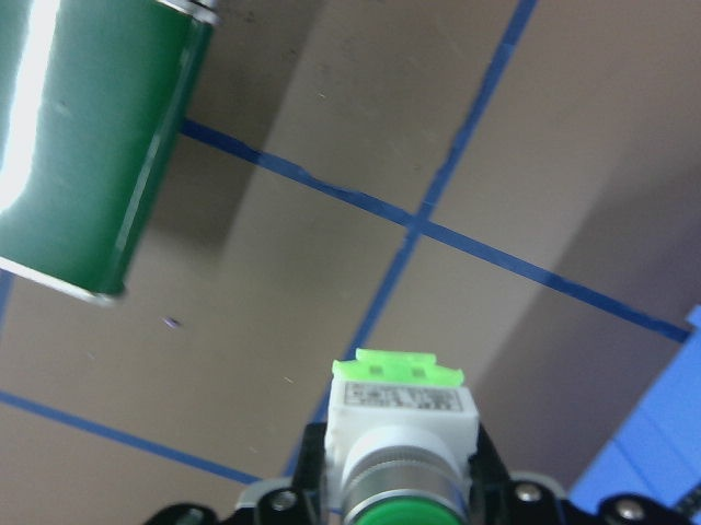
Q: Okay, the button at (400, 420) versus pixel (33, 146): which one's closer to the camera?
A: button at (400, 420)
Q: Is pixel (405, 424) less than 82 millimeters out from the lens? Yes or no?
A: No
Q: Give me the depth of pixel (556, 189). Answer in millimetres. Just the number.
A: 328
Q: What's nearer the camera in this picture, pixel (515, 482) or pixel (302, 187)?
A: pixel (515, 482)
